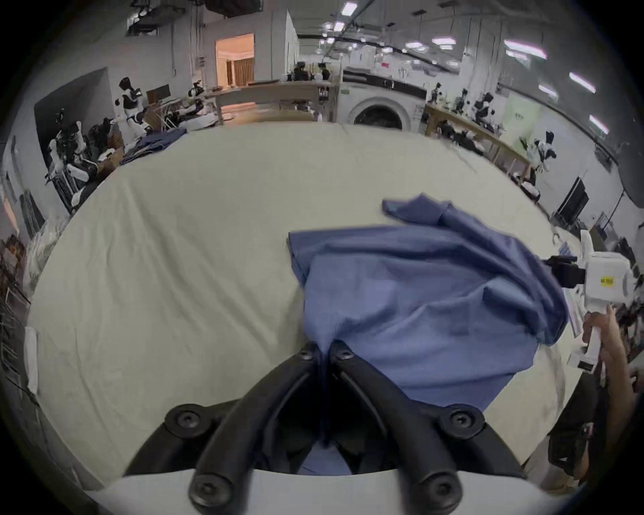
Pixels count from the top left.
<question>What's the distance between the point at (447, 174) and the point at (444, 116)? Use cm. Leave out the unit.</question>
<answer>100.2</answer>
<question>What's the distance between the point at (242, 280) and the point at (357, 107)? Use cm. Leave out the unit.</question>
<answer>125.9</answer>
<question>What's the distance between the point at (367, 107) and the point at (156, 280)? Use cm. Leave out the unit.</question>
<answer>134.7</answer>
